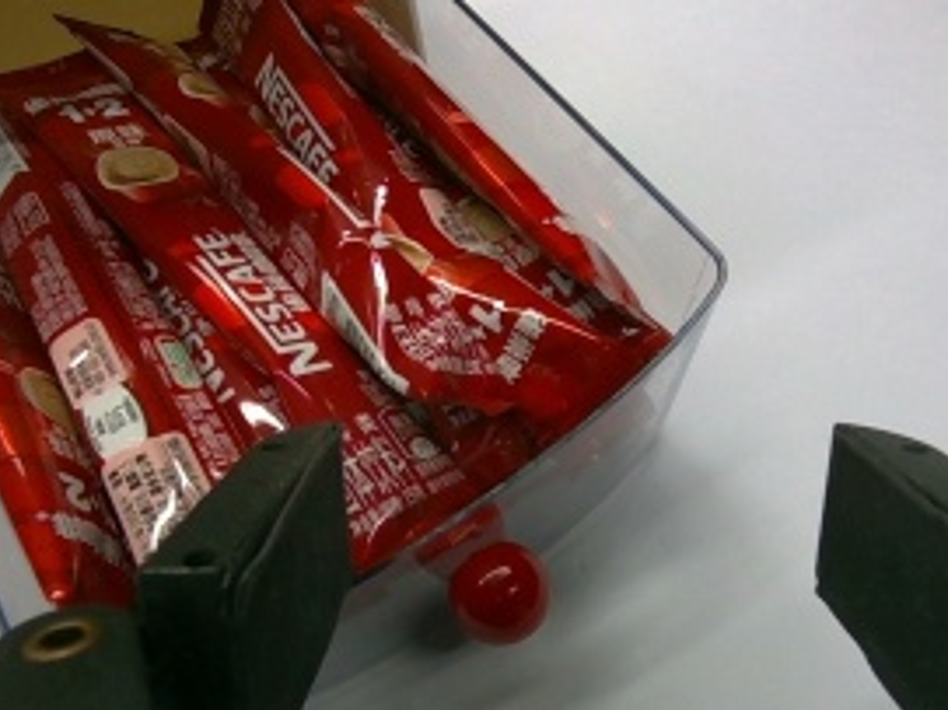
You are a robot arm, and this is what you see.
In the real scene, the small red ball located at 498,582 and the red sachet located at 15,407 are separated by 8 cm, point to point.
